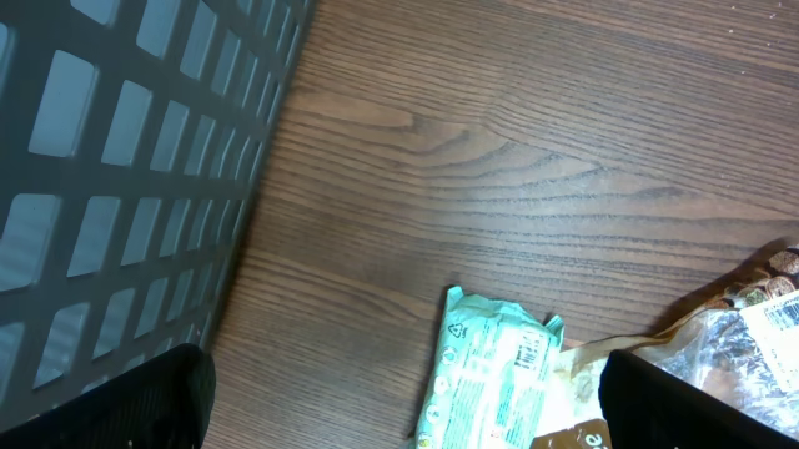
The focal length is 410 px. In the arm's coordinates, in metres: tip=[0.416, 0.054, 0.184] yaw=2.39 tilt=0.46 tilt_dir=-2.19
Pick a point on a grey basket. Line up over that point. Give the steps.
Grey basket: pixel (145, 81)
Going straight down, the gripper lands at: (416, 274)
Offset right in the picture ≈ -0.085 m
Offset up in the picture ≈ 0.079 m
Picture right, in the arm's axes = (cos(yaw), sin(yaw)) = (cos(2.39), sin(2.39)) = (-0.731, 0.683)
Picture up, in the arm's axes = (-sin(yaw), cos(yaw)) = (-0.683, -0.731)
Move = offset right × picture right + offset up × picture up = -0.085 × (-0.731, 0.683) + 0.079 × (-0.683, -0.731) = (0.008, -0.116) m
New position = tip + move = (0.416, 0.054) + (0.008, -0.116) = (0.424, -0.062) m
Distance to move = √(0.008² + (-0.116)²) = 0.116 m
Lined up before the move (within 0.02 m)? 0.116 ≥ 0.02, so no
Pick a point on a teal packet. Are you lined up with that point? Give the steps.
Teal packet: pixel (497, 349)
Going straight down, the gripper lands at: (416, 274)
Offset right in the picture ≈ 0.053 m
Offset up in the picture ≈ -0.044 m
Picture right, in the arm's axes = (cos(yaw), sin(yaw)) = (cos(2.39), sin(2.39)) = (-0.731, 0.683)
Picture up, in the arm's axes = (-sin(yaw), cos(yaw)) = (-0.683, -0.731)
Move = offset right × picture right + offset up × picture up = 0.053 × (-0.731, 0.683) + (-0.044) × (-0.683, -0.731) = (-0.009, 0.068) m
New position = tip + move = (0.416, 0.054) + (-0.009, 0.068) = (0.407, 0.122) m
Distance to move = √((-0.009)² + 0.068²) = 0.069 m
Lined up (within 0.02 m)? 0.069 ≥ 0.02, so no
